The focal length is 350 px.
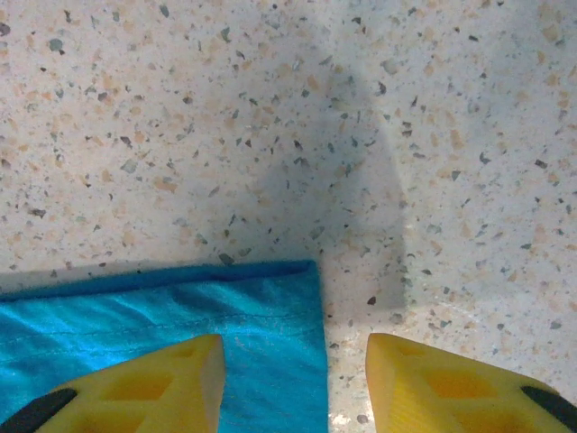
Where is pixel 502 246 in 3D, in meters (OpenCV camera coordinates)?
(0.060, 0.008, 0.099)

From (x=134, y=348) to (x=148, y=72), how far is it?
0.266 ft

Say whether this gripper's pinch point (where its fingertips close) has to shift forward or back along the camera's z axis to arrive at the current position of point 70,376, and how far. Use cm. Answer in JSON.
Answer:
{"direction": "forward", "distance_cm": 1.9}

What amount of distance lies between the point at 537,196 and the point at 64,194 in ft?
0.44

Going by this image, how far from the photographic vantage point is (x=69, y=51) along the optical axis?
0.309 feet

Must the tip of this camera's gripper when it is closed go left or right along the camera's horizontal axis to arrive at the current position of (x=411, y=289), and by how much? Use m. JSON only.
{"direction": "right", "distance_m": 0.034}

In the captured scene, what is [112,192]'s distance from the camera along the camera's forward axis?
10.1 centimetres

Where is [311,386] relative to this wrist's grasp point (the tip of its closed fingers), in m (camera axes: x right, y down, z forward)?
(0.005, 0.017, 0.016)

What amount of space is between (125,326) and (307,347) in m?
0.06

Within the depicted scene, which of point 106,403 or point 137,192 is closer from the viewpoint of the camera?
point 106,403

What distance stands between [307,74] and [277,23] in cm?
1.5

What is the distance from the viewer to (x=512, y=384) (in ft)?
0.21

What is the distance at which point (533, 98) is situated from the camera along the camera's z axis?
0.300 feet

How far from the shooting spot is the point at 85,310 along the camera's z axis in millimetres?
107

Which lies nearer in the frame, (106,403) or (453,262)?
(106,403)

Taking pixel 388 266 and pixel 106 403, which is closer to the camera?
pixel 106 403

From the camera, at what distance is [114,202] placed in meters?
0.10

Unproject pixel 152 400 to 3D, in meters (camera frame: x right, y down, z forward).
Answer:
(-0.024, 0.031, 0.061)

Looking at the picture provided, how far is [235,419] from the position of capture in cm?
11.2

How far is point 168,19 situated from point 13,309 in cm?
9.7

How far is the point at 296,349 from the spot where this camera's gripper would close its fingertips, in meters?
0.01

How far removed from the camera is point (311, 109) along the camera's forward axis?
0.09 meters

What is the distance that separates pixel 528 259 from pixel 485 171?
0.03m

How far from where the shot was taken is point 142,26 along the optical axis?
0.302ft

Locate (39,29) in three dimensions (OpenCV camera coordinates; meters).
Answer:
(-0.067, -0.051, 0.093)
